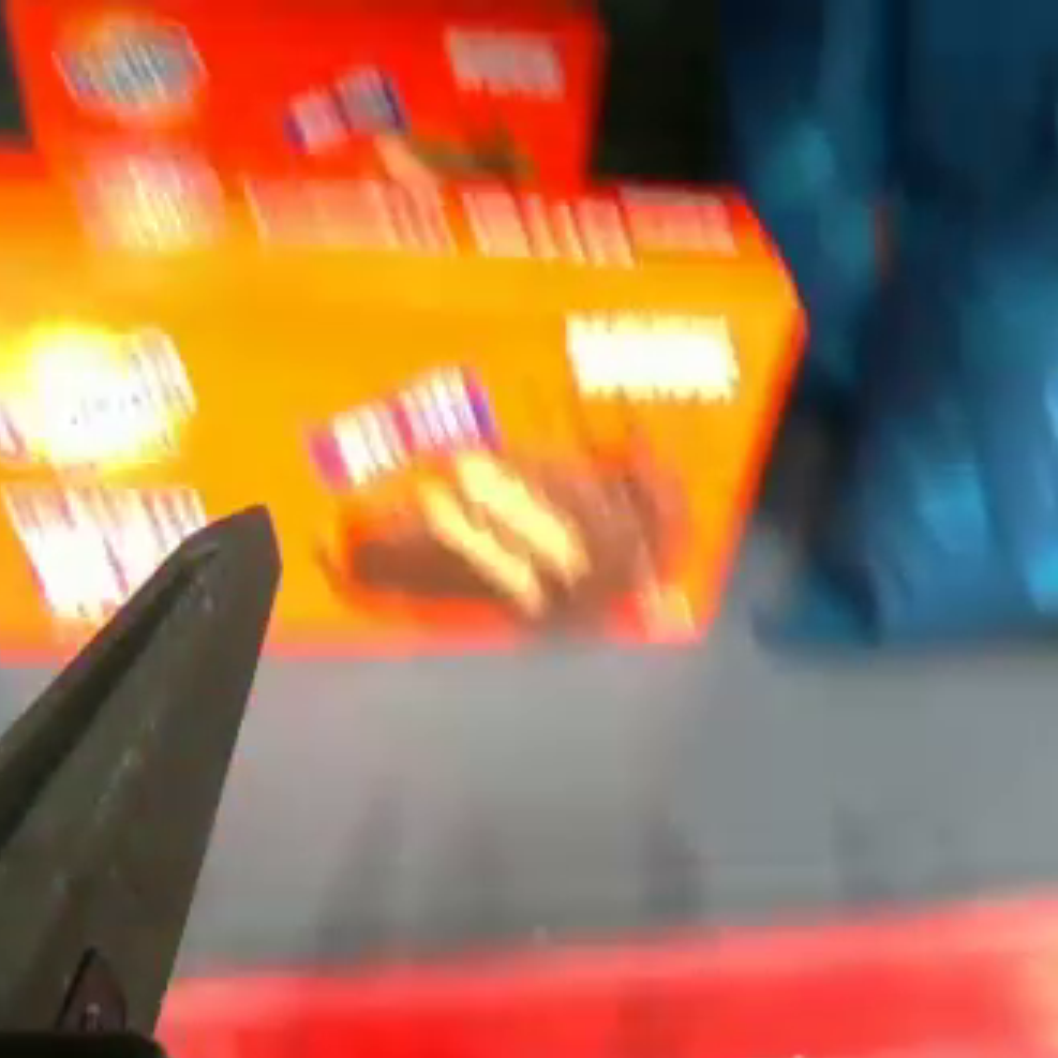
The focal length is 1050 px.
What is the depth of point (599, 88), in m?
0.409
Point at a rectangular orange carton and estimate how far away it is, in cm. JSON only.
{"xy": [464, 368], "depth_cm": 22.3}
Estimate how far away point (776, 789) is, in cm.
25.5
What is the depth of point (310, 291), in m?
0.205
